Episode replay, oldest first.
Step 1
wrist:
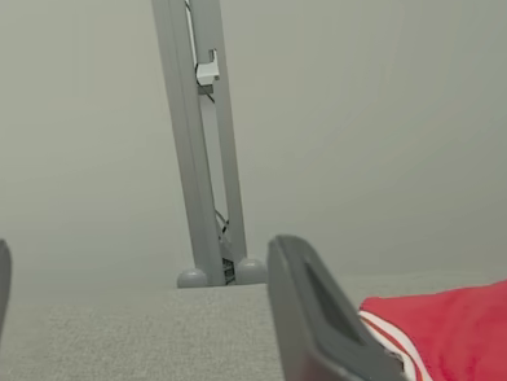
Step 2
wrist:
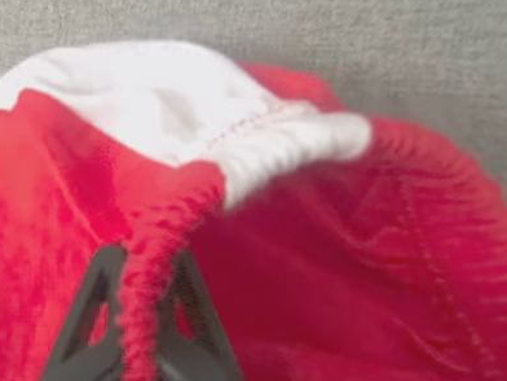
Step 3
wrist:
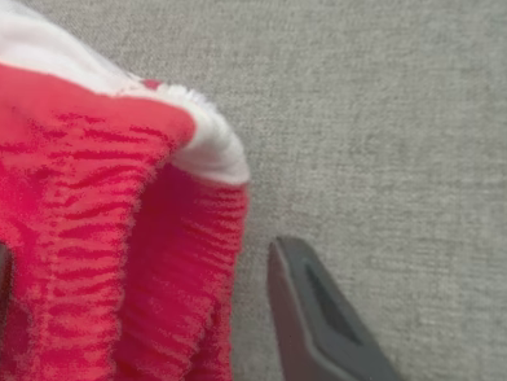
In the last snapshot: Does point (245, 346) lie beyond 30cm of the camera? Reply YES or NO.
NO
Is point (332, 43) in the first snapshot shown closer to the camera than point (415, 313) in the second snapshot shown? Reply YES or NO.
NO
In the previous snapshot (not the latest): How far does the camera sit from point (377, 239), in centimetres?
11.4cm
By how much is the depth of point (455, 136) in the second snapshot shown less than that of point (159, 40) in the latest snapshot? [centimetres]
4.9cm
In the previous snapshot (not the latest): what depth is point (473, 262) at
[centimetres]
11.1cm
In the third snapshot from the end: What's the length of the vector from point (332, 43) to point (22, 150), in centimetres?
37.2cm
